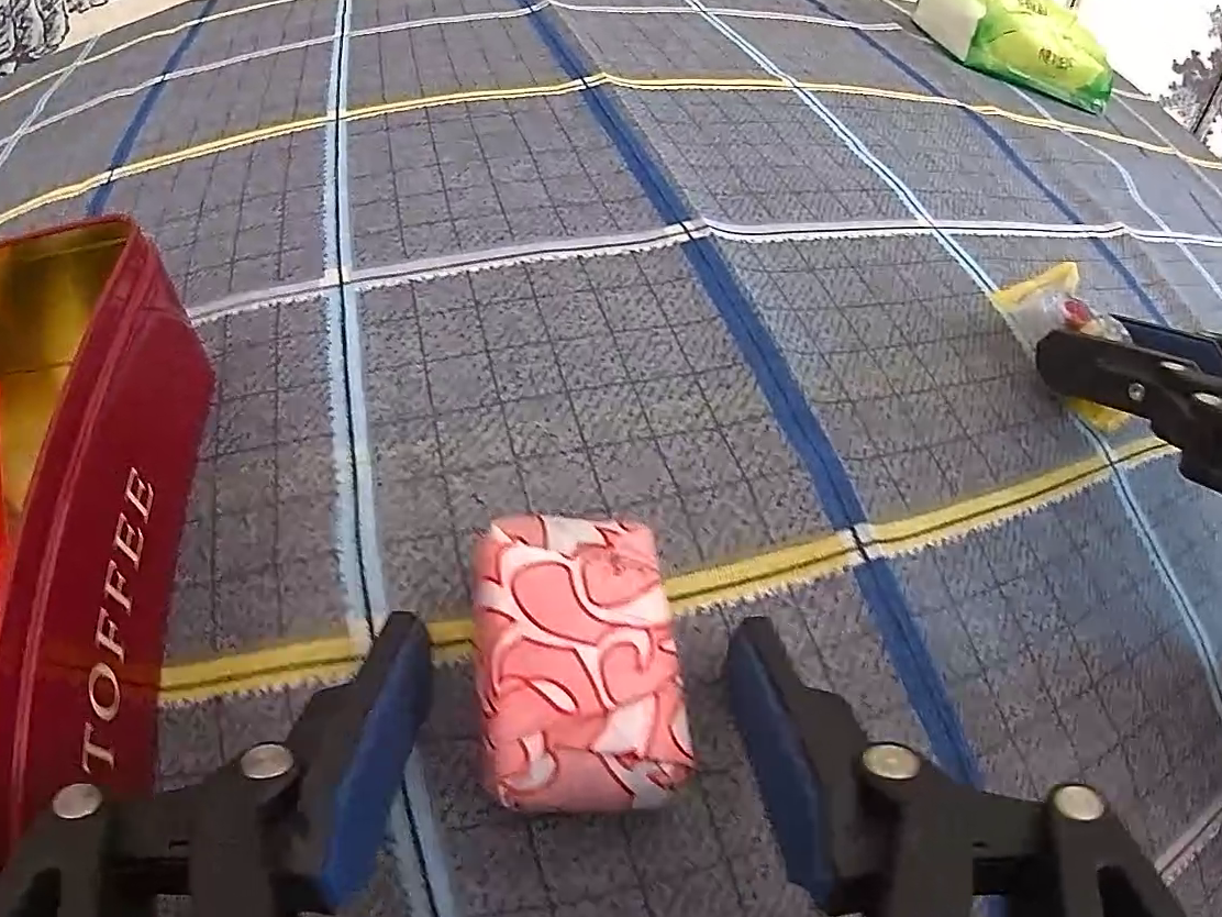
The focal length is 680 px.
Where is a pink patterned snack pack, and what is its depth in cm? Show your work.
Pixel: (576, 655)
Opposite edges: (476, 671), (676, 653)
Size in the image = √((676 − 476)² + (671 − 653)²) = 201 px
Actual size ≈ 3.2 cm
Distance = focal length × actual size / size in the image = 680 × 3.2 / 201 = 10.8 cm
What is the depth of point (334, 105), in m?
0.25
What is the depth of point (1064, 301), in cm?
16.4
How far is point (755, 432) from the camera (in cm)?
15.9
